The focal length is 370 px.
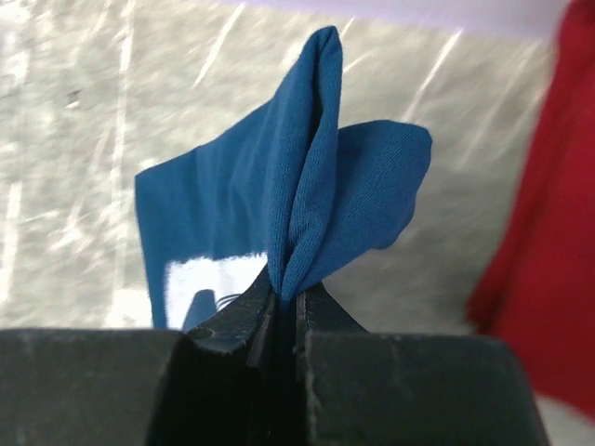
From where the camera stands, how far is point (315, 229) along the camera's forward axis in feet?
0.366

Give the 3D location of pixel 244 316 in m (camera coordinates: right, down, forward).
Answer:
(-0.014, 0.023, 0.087)

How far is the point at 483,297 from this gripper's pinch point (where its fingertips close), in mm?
110

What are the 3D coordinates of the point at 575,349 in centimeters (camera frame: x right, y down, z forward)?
(12.2, 5.8, 16.4)

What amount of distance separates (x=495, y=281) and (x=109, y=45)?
31.8 centimetres

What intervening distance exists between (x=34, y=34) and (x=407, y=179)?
0.340 metres

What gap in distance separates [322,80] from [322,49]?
1.1 centimetres

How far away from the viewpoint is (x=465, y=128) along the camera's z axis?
22.8cm

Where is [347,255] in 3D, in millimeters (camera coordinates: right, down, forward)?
(14, 11, 117)

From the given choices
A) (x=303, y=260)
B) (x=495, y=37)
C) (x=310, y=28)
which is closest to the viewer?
(x=303, y=260)

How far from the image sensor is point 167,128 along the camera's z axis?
0.272 meters

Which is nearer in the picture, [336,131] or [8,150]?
[336,131]

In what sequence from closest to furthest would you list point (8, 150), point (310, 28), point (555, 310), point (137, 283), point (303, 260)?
1. point (303, 260)
2. point (555, 310)
3. point (310, 28)
4. point (137, 283)
5. point (8, 150)

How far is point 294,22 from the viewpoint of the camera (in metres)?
0.252

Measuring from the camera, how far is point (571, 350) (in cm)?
16.4

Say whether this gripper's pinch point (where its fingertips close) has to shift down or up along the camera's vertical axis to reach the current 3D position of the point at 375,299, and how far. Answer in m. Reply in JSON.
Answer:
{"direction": "down", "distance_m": 0.033}

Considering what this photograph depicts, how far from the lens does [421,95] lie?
0.234 meters

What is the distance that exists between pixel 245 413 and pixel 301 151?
76 millimetres

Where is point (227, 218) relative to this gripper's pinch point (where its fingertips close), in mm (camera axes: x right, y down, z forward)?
(-41, -20, 69)

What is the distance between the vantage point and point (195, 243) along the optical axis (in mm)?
243

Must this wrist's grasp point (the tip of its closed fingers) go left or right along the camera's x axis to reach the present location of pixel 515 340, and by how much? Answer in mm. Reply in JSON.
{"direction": "right", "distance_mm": 104}

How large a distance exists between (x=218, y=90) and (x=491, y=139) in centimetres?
18.8

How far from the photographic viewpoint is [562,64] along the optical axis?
179mm

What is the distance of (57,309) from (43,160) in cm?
12.2

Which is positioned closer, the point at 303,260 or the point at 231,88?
the point at 303,260

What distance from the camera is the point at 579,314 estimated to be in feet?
0.531

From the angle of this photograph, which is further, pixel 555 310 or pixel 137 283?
pixel 137 283
